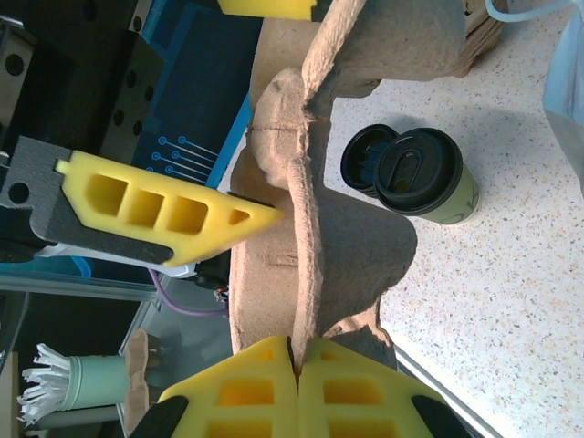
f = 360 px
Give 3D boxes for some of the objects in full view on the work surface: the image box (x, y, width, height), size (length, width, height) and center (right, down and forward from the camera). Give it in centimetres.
green cup with black lid: [373, 128, 107, 97]; [8.2, 7.5, 12.6]; [15.5, -3.3, 37.7] cm

